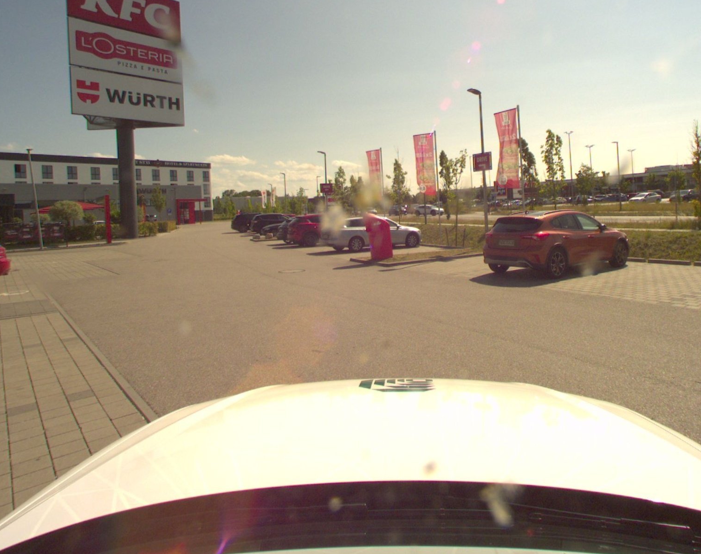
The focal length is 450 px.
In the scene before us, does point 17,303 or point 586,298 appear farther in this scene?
point 17,303

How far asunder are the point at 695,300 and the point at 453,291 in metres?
3.95

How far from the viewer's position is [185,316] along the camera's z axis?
7.62 metres

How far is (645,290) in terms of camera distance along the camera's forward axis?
7.74m

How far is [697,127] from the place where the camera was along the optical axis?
66.2ft

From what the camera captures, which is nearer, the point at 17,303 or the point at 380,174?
the point at 17,303

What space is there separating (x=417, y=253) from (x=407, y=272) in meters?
4.58

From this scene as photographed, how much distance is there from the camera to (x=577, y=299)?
24.0 feet

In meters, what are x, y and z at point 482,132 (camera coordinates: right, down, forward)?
(4.98, -5.33, 15.93)

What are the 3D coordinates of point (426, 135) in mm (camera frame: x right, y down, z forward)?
(4973, -9017, 27830)

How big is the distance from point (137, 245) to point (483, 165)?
78.4ft

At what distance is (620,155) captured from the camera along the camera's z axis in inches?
1678

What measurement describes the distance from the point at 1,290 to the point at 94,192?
6521cm

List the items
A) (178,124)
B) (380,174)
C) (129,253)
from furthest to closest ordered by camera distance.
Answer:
(178,124), (380,174), (129,253)

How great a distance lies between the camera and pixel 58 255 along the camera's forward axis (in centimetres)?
2541

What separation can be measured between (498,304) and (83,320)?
676 cm

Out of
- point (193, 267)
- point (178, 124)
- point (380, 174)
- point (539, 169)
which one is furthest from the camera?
point (178, 124)

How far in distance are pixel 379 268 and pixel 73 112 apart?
30747mm

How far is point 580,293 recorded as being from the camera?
26.0 ft

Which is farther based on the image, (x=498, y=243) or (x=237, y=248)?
(x=237, y=248)

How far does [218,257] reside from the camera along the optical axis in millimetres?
18946

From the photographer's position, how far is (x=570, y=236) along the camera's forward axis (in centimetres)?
979

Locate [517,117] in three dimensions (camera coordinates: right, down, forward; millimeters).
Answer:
(8365, -7770, 20879)
